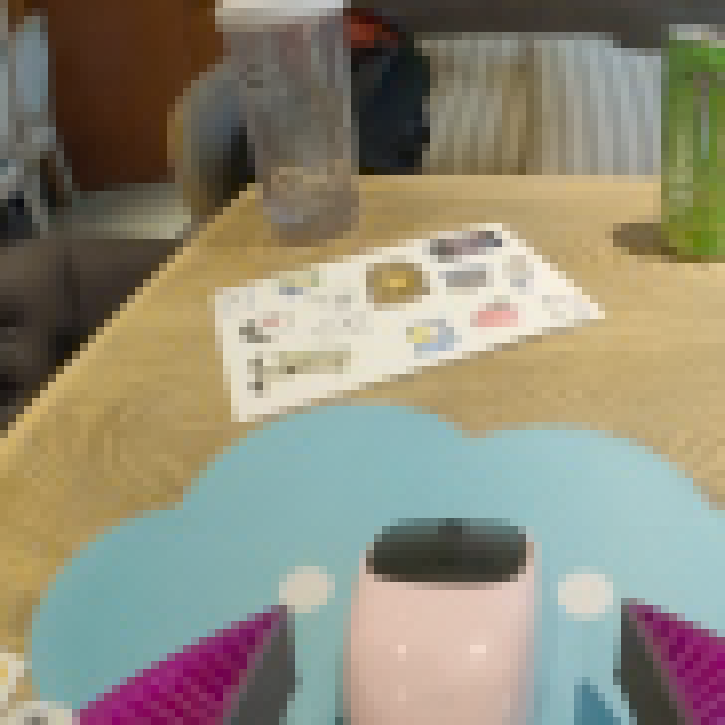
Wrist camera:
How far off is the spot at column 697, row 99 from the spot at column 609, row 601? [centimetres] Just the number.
30.8
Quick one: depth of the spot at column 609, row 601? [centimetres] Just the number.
23.2
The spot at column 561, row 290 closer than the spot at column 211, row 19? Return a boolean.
True
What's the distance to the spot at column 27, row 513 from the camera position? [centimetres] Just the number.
31.9
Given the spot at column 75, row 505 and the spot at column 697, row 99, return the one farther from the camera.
spot at column 697, row 99
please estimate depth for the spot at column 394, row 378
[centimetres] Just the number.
37.1
